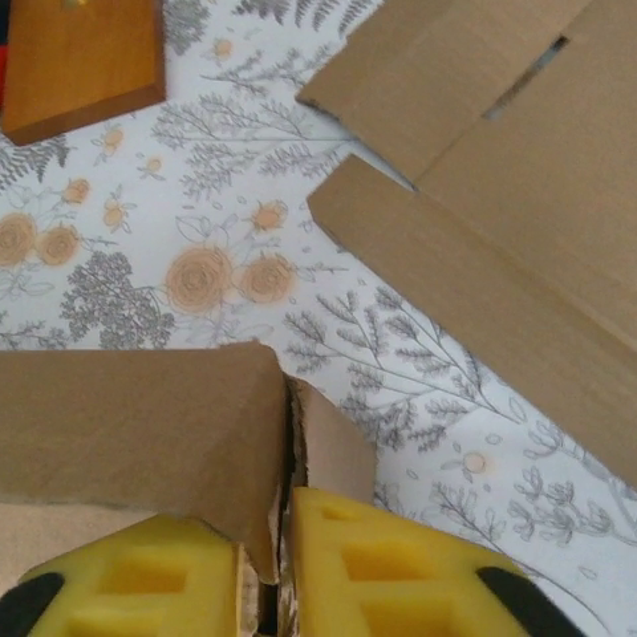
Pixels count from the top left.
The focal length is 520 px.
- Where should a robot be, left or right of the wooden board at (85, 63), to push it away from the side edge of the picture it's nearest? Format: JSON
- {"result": "left"}
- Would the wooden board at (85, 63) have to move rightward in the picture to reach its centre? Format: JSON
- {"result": "yes"}
